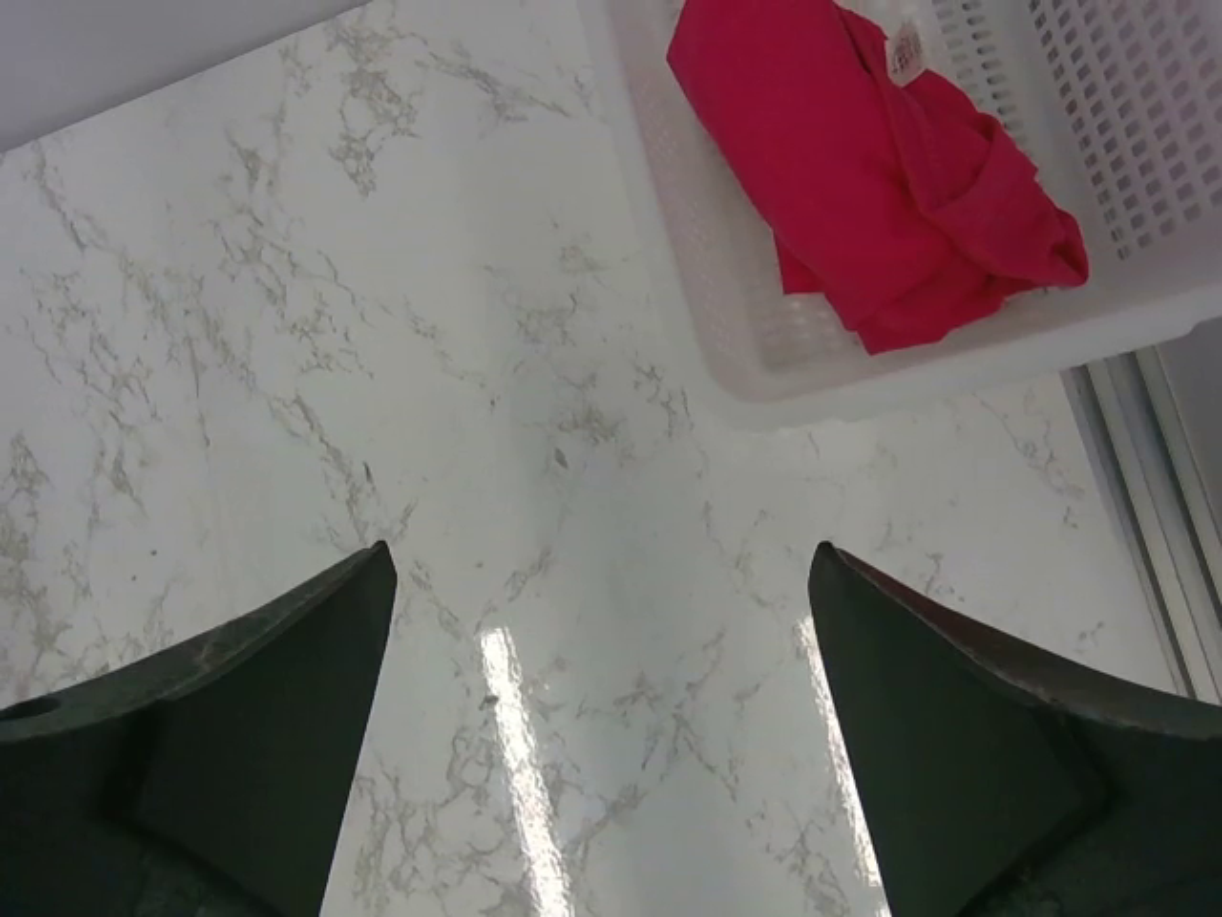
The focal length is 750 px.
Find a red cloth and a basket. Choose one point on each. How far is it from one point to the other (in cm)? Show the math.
Red cloth: at (905, 209), depth: about 35.3 cm
Basket: at (1104, 86), depth: about 36.9 cm
Gap in the image plane: about 12.5 cm
Depth gap = 36.9 - 35.3 = 1.6 cm
Total distance = sqrt(gap in the image plane^2 + depth gap^2) = sqrt(12.5^2 + 1.6^2) = 12.6 cm
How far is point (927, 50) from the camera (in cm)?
42.7
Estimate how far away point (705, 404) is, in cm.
33.3
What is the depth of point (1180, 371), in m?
0.383
